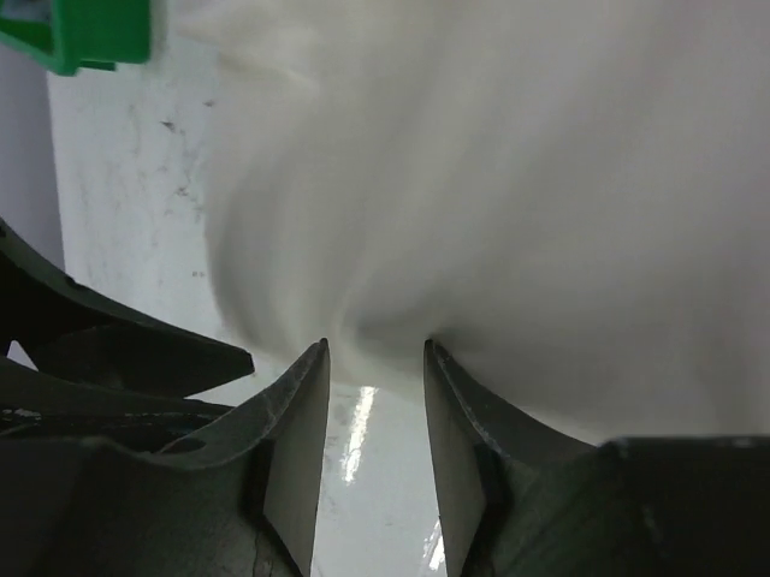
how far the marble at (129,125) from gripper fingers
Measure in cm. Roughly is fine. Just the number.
36

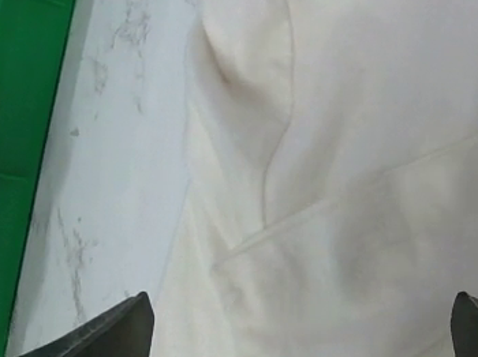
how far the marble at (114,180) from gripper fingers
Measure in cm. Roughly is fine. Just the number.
22

